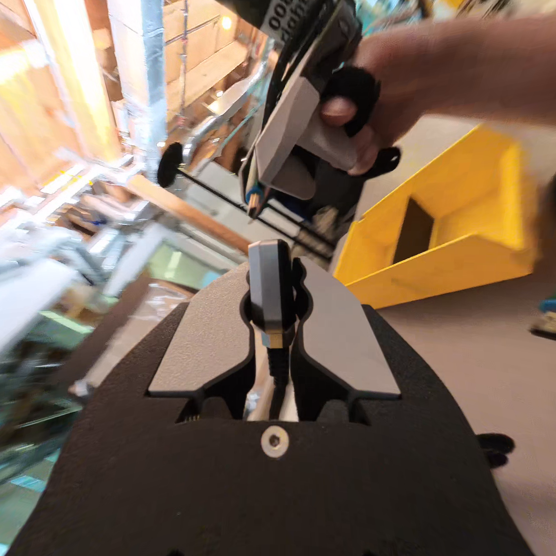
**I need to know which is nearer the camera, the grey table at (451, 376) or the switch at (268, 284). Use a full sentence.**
Comparing the grey table at (451, 376) with the switch at (268, 284), the nearer to the camera is the switch.

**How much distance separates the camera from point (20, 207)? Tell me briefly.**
The distance from the camera to point (20, 207) is 225.3 centimetres.

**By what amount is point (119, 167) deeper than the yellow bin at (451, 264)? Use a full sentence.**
Along the optical axis, point (119, 167) is offset behind the yellow bin at (451, 264) by 238.8 centimetres.

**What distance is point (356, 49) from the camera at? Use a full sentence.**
Seen from the camera, point (356, 49) lies at a depth of 14.9 centimetres.

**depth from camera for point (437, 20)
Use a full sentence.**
As far as I can tell, point (437, 20) is 16.0 centimetres from the camera.

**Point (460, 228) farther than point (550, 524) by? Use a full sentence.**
How much farther point (460, 228) is than point (550, 524) from the camera: 22.4 centimetres.

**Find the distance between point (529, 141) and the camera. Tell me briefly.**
The camera is separated from point (529, 141) by 37.0 centimetres.

